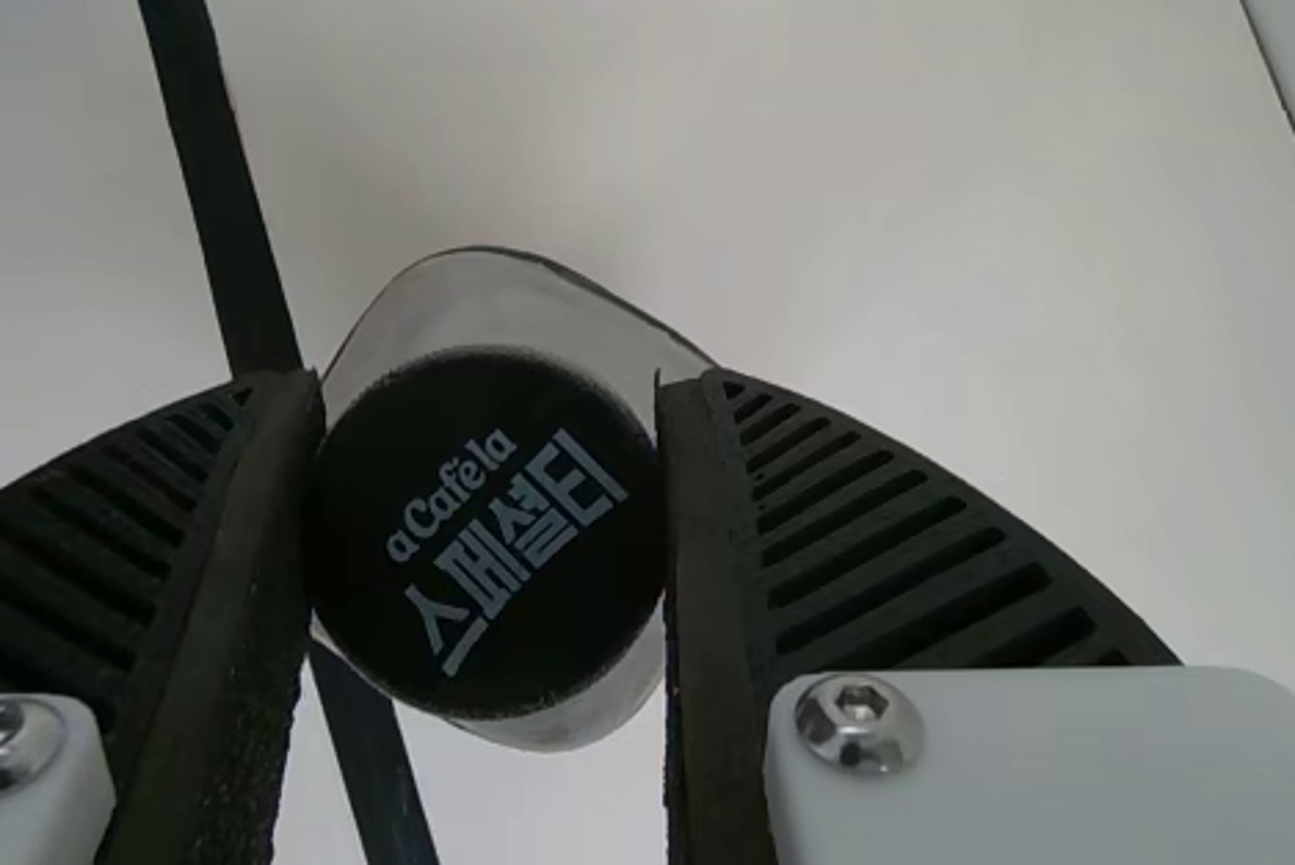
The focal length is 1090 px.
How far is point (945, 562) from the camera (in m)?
0.09
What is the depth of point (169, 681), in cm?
7.5
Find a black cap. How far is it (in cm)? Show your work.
Position in the image: (487, 551)
Opposite edges: (484, 349), (484, 717)
Apparent span = 717 - 349 = 368 px
Real span ≈ 3.7 cm
Distance = focal length · real span / apparent span = 1090 · 3.7 / 368 = 11.0 cm
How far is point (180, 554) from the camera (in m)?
0.09
